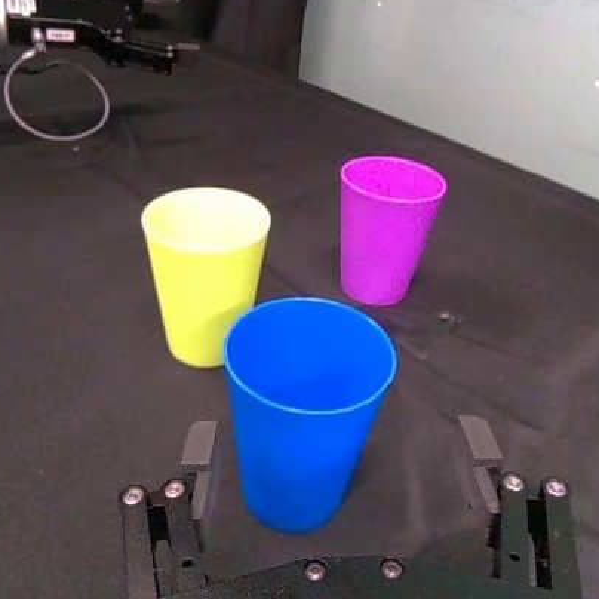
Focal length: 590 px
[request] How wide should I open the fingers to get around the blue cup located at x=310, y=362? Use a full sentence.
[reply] The blue cup located at x=310, y=362 has a width of 5.4 cm.
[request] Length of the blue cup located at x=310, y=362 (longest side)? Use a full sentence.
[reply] A ruler laid along the blue cup located at x=310, y=362 would read about 9.2 cm.
